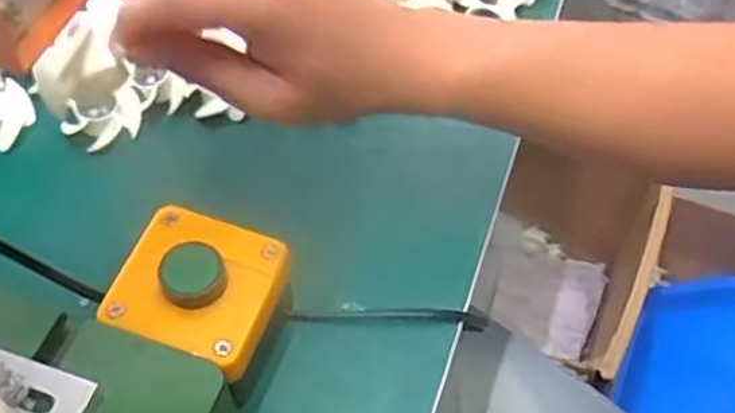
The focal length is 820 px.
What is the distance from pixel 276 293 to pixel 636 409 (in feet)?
2.177

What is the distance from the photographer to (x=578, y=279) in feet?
3.736

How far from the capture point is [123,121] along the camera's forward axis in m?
0.483

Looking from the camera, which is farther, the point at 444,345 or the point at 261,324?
the point at 444,345

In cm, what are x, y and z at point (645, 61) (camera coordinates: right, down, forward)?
(12.3, -6.4, 36.6)

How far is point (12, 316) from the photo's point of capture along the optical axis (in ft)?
1.167

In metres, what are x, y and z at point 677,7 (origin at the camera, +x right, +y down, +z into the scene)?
(0.587, -0.376, 1.562)

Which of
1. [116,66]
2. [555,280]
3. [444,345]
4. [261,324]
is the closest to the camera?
[116,66]

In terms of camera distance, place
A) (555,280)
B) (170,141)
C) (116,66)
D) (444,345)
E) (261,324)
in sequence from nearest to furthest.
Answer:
(116,66)
(261,324)
(444,345)
(170,141)
(555,280)

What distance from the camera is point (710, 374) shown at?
2.986ft

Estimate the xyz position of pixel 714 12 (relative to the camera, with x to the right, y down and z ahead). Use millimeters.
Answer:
(658, -367, 1564)

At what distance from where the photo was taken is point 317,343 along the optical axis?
0.416 meters

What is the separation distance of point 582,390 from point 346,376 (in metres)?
0.273

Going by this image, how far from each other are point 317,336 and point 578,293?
0.772 meters

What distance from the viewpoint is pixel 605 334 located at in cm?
113.6

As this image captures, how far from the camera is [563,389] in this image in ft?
1.977

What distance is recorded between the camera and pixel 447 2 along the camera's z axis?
1.758 feet

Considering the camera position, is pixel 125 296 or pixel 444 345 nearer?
pixel 125 296

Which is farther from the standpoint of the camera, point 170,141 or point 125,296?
point 170,141

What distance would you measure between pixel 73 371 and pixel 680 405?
0.741 m

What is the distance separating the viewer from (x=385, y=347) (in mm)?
415

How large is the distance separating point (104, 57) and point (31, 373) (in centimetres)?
13.0

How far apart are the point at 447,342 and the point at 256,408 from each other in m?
0.100
